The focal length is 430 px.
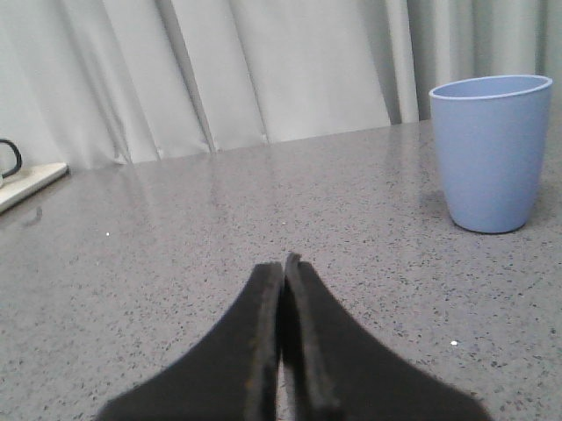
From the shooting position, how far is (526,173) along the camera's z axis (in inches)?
11.80

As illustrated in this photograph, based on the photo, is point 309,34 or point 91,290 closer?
point 91,290

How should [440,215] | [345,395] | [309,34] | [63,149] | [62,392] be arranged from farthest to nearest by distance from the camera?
[63,149] > [309,34] > [440,215] > [62,392] > [345,395]

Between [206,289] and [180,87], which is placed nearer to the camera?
[206,289]

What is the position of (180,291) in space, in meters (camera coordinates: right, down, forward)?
(-0.075, 0.074, 0.318)

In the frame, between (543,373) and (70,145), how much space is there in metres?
0.717

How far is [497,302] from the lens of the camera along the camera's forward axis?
25.1 centimetres

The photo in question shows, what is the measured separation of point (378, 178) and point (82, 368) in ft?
1.080

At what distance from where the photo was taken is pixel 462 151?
0.996 feet

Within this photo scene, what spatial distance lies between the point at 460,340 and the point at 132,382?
0.178 meters

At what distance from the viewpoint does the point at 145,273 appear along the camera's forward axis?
353mm

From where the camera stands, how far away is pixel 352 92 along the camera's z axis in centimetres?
65.9

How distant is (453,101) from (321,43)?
38.0 centimetres

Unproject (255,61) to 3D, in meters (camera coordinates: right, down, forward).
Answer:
(-0.040, -0.200, 0.667)

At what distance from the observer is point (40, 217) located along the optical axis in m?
0.535

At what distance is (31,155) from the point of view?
734 millimetres

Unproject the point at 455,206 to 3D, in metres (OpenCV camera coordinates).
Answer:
(0.134, 0.012, 0.334)

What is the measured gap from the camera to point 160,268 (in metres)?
0.357

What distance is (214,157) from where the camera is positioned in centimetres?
66.6

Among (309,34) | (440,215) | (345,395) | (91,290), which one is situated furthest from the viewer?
(309,34)

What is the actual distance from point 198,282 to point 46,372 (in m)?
0.109

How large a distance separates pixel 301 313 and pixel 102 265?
0.337 meters

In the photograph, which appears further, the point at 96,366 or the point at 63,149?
the point at 63,149
